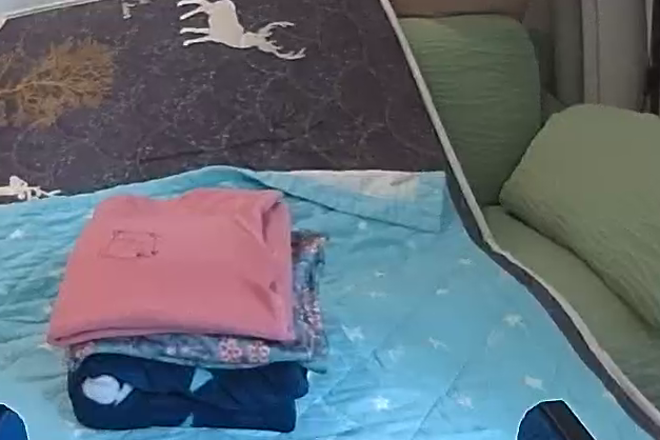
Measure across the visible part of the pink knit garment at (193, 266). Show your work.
Physical size ≈ 18.6 cm
Edges: (66, 268), (291, 265)
Apparent size = √((291 - 66)² + (268 - 265)²) = 225 px
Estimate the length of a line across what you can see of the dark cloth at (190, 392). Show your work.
Physical size ≈ 19.5 cm
Edges: (68, 390), (304, 394)
Apparent size = √((304 - 68)² + (394 - 390)²) = 236 px
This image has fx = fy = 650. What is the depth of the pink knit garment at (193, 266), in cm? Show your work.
Depth = focal length × physical size / apparent size = 650 × 18.6 / 225 = 53.7 cm
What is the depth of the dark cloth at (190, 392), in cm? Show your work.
Depth = focal length × physical size / apparent size = 650 × 19.5 / 236 = 53.7 cm
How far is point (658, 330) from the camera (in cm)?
80.7
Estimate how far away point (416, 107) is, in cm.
119.8
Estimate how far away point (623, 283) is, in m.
0.859
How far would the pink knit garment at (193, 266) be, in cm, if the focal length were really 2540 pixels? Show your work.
Depth = focal length × physical size / apparent size = 2540 × 18.6 / 225 = 210.0 cm
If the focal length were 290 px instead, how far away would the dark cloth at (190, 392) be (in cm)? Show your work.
Depth = focal length × physical size / apparent size = 290 × 19.5 / 236 = 24.0 cm
